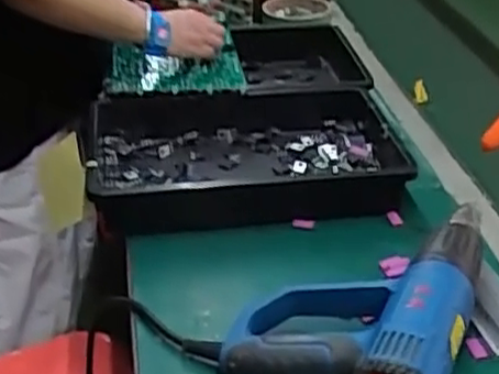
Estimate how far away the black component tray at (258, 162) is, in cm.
90.4
